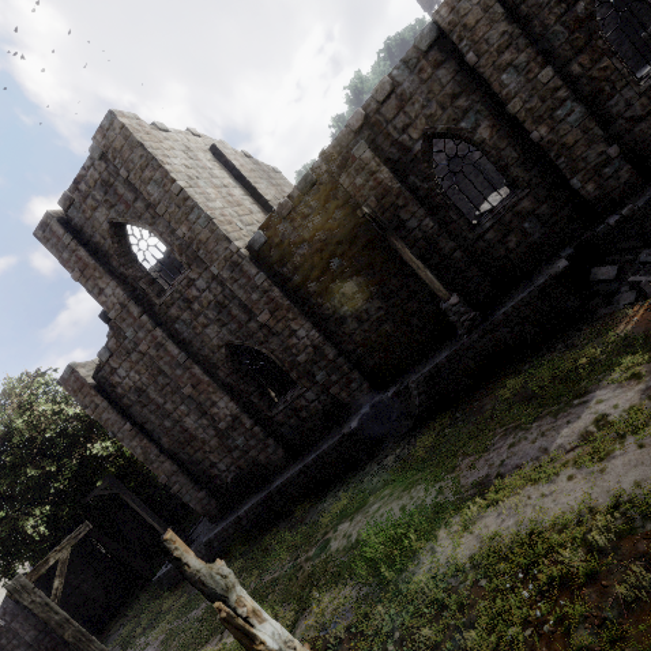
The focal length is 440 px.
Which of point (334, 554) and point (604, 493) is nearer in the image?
point (604, 493)

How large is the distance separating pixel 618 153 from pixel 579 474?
9.02 metres

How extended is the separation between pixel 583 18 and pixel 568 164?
11.2 ft

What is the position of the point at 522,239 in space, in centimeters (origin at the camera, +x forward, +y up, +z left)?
(1273, 256, -590)

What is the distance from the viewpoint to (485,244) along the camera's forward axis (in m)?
13.1

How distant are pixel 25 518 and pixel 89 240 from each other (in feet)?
41.6

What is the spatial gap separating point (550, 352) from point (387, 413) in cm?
610

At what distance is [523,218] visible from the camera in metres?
12.6

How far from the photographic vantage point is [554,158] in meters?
11.6

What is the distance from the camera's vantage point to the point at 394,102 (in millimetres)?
12718

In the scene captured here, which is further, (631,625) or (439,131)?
(439,131)

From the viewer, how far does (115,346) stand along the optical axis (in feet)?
60.3

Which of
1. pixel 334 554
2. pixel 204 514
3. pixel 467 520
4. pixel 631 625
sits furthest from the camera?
pixel 204 514

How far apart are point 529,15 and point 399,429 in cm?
1208

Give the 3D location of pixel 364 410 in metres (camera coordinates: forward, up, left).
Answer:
(15.02, -3.00, -1.39)

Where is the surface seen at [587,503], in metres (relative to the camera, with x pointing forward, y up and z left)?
(5.97, -2.61, -3.84)

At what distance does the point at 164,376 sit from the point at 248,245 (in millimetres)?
6761

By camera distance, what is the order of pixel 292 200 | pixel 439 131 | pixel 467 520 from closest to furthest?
pixel 467 520 < pixel 439 131 < pixel 292 200

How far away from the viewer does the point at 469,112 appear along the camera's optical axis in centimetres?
1220

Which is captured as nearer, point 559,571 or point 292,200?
point 559,571

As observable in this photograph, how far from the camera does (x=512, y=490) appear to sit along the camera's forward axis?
7.50 m

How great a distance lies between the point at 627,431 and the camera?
651 cm

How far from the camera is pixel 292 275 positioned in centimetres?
1524
